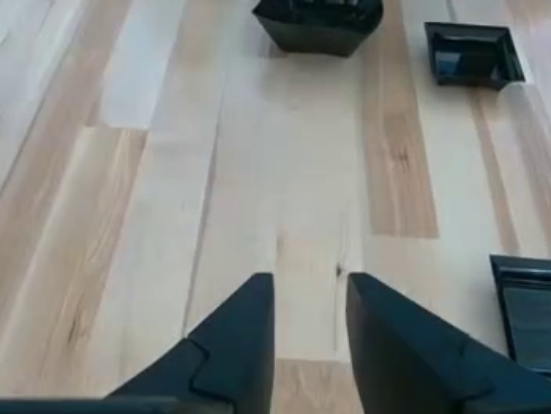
Report the point-to-point distance between the point at (349, 29) and the point at (483, 131). In cm, please. A rough figure will do. Tell me briefly.
About 11 cm apart.
Which is closer to where the photo was taken from, the point at (32, 353) or the point at (220, 327)? Answer in a sentence.
That would be the point at (220, 327).
What's the distance from my viewpoint to the point at (349, 29)? In cm, please. A rough figure will do. Tell me briefly.
About 36 cm from the camera.
Along the camera's depth axis, how much farther is the point at (354, 78) than the point at (27, 370)? In cm, please. A rough figure will do. Tell me briefly.
Close to 13 cm.
Give me the depth of the point at (483, 131). In cm, please. A rough figure will do. Tell me briefly.
34 cm from the camera.
Distance of the point at (62, 62) from the lens? In cm, please. A rough figure will do. Tell me briefly.
Roughly 37 cm.
distance from the point at (32, 353) to the point at (354, 78)? In cm, please. A rough figure will do. Tell me briefly.
Around 27 cm, point to point.
